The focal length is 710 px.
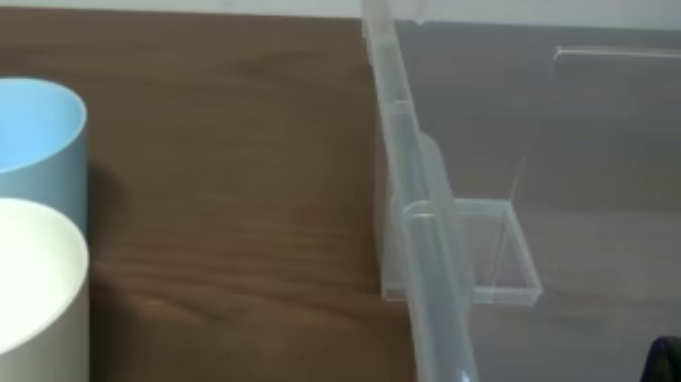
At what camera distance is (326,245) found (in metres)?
0.370

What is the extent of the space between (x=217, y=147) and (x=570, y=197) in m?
0.207

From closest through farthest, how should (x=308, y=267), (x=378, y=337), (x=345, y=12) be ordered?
(x=378, y=337) → (x=308, y=267) → (x=345, y=12)

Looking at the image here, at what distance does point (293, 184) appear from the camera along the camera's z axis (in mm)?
409

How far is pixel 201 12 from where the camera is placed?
0.585 m

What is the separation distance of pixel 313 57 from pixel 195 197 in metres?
0.190

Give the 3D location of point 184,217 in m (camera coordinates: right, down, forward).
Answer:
(-0.084, 0.014, 0.378)

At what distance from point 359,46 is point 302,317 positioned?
0.944 feet

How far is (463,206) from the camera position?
38.7 cm

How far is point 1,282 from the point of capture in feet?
0.859

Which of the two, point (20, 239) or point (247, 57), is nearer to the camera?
point (20, 239)

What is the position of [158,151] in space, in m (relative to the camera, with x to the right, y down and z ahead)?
(-0.112, -0.024, 0.425)

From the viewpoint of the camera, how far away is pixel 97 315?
319mm

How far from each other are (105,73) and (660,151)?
1.188ft

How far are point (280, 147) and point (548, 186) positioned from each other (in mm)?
158

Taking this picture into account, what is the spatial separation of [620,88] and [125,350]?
0.867 ft

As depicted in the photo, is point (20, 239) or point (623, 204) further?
point (623, 204)

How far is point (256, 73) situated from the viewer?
514 millimetres

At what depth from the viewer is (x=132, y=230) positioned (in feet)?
1.203

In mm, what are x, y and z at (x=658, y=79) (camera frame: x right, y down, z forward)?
(155, -55, 355)

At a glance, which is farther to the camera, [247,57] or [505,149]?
[247,57]

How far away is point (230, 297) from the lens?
0.334 metres

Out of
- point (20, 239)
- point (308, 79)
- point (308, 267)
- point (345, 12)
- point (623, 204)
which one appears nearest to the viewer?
point (20, 239)
